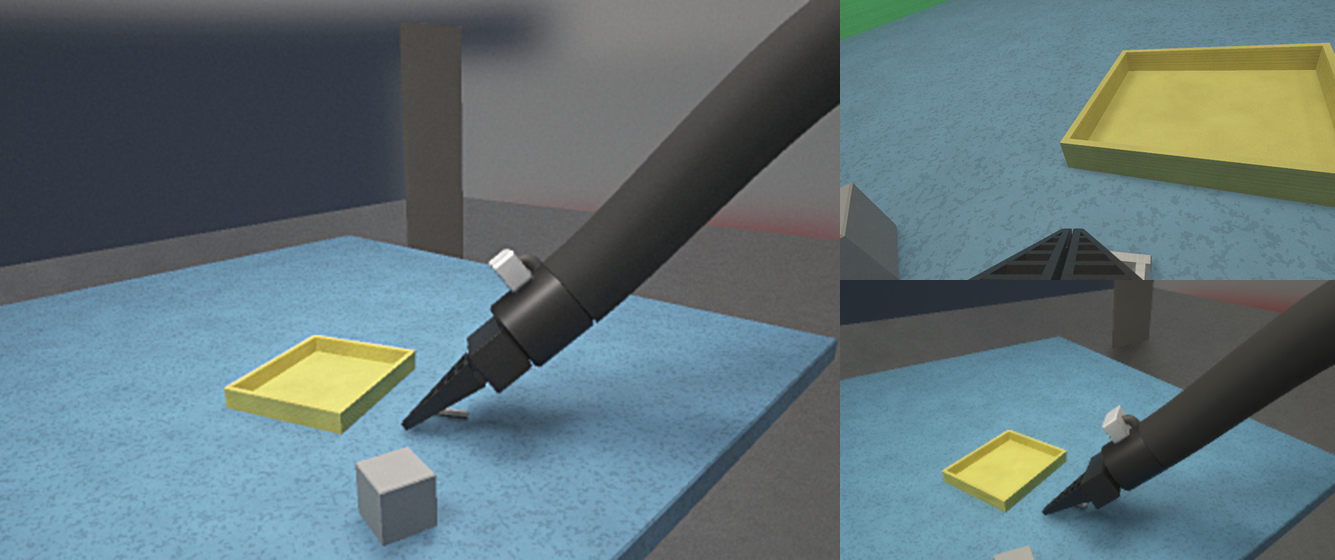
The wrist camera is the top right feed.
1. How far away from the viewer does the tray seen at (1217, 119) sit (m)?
The camera is 0.211 m from the tray seen at (1217, 119).
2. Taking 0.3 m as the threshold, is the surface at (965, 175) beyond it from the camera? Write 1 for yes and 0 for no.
0
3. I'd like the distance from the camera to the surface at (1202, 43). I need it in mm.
I'd say 319 mm.
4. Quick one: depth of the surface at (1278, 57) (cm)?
I'd estimate 23.7 cm.
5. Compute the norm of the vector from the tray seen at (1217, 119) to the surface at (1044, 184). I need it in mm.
Around 131 mm, point to point.
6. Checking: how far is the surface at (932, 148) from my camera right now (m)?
That's 0.265 m.
